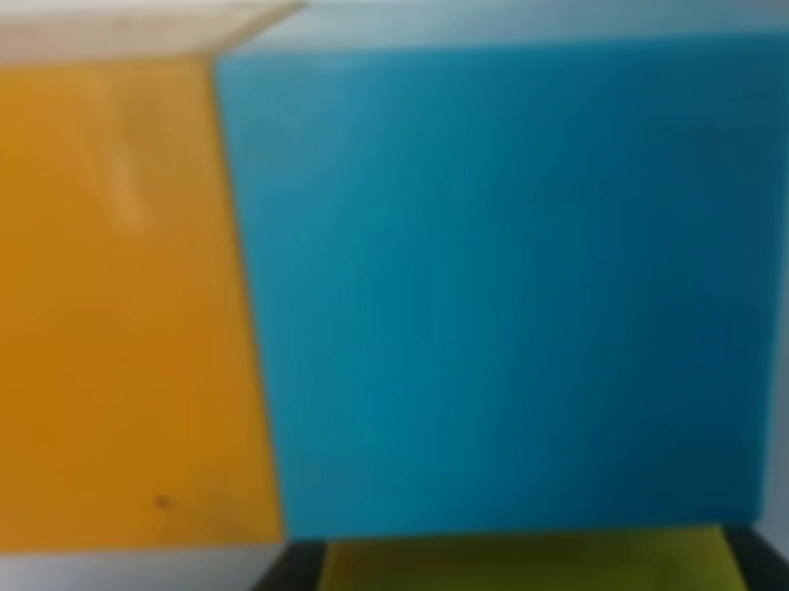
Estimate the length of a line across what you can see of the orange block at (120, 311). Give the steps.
True size ≈ 4.0 cm
Endpoints: (113, 62), (128, 548)
Apparent size = √((128 − 113)² + (548 − 62)²) = 486 px
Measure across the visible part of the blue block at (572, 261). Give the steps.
True size ≈ 4.0 cm
Endpoints: (249, 272), (783, 254)
Apparent size = √((783 − 249)² + (272 − 254)²) = 534 px
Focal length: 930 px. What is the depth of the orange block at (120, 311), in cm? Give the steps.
Distance from the camera = focal length × true size / apparent size = 930 × 4.0 / 486 = 7.7 cm
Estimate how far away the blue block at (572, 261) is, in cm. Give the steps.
Distance from the camera = focal length × true size / apparent size = 930 × 4.0 / 534 = 7.0 cm
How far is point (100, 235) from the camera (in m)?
0.070
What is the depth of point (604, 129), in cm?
6.7
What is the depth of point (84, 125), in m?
0.067
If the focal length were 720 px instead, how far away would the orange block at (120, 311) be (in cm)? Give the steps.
Distance from the camera = focal length × true size / apparent size = 720 × 4.0 / 486 = 5.9 cm
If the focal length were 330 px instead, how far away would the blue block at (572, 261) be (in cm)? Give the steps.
Distance from the camera = focal length × true size / apparent size = 330 × 4.0 / 534 = 2.5 cm
